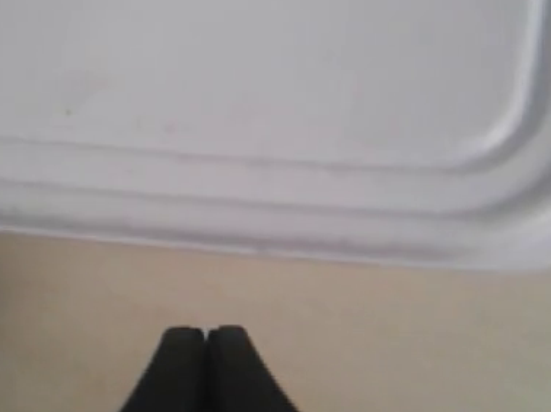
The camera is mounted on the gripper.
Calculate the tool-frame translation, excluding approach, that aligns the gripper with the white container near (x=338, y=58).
You'd move 0.033 m right and 0.040 m up.
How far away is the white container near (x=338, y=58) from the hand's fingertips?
I'd put it at 0.090 m.
